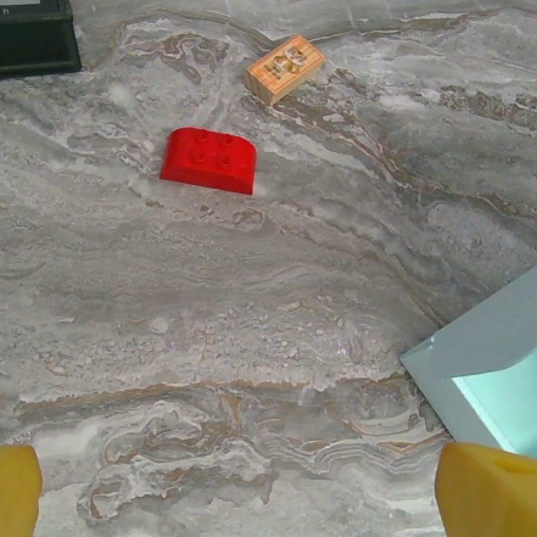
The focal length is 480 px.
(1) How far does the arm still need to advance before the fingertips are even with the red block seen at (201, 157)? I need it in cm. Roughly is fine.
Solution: That'd be 25cm.
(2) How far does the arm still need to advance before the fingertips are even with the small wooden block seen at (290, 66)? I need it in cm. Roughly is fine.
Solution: That'd be 33cm.
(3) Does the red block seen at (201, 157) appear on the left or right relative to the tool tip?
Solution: Left, judging by the image.
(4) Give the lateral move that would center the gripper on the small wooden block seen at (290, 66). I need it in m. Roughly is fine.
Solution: That's 0.04m right.
